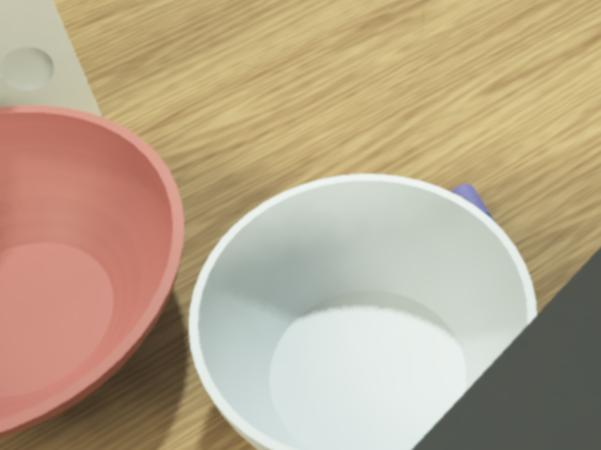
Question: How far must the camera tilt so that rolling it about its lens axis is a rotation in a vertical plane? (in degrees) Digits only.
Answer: 51

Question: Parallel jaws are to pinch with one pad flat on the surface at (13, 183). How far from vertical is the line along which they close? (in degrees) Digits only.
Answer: 48

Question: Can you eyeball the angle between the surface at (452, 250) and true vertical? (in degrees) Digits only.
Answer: 19

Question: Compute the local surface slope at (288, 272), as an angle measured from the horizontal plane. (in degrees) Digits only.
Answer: 65

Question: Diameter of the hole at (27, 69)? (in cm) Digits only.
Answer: 1.9

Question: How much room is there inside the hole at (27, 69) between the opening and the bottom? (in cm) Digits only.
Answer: 0.3

